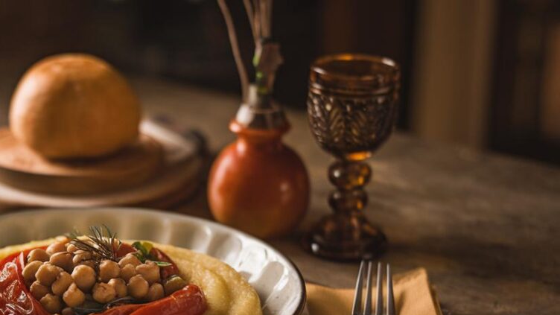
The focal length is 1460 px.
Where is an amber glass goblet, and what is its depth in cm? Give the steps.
Pixel: (353, 141)
Endpoints: (344, 259), (354, 53)
Span in pixels = sqrt((354 - 344)**2 + (259 - 53)**2) = 206 px
Real span ~ 14.4 cm
Distance = focal length * real span / span in pixels = 1460 * 14.4 / 206 = 102.1 cm
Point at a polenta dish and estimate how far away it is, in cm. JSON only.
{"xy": [86, 307], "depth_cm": 84.0}
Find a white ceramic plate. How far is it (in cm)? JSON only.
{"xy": [56, 223], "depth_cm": 99.8}
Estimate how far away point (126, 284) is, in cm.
84.7
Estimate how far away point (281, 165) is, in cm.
103.7
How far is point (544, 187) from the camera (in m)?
1.163
